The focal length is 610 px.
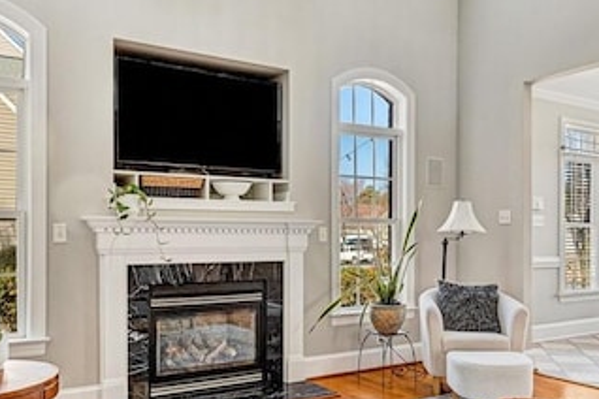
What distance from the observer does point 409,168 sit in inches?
211

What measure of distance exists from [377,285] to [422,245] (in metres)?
0.72

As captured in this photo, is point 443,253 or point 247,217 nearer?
point 247,217

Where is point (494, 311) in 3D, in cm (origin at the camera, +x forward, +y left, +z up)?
(435, -141, -82)

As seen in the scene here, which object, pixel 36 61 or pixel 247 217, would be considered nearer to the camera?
pixel 36 61

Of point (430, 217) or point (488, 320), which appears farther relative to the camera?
point (430, 217)

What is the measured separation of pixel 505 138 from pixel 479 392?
8.00 ft

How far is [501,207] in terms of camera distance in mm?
5244

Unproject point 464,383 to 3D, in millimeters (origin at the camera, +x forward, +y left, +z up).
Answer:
(3664, -1011, -1127)

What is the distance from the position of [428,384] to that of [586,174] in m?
4.00

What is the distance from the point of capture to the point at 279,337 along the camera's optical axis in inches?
180

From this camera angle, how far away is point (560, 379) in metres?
4.72

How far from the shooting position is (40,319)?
3751mm

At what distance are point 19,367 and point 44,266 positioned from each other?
1.27m

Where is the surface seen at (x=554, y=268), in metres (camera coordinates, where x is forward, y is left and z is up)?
(6.77, -2.88, -0.78)

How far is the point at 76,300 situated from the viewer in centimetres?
389

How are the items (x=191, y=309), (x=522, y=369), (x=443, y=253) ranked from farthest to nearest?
(x=443, y=253), (x=191, y=309), (x=522, y=369)

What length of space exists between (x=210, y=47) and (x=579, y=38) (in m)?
2.81

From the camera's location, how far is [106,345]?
3928mm

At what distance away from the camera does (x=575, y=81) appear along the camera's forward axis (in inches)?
250

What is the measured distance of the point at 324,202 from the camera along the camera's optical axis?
4.92 metres

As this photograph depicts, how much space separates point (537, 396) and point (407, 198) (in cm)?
193

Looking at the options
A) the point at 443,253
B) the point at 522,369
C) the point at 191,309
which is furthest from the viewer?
the point at 443,253
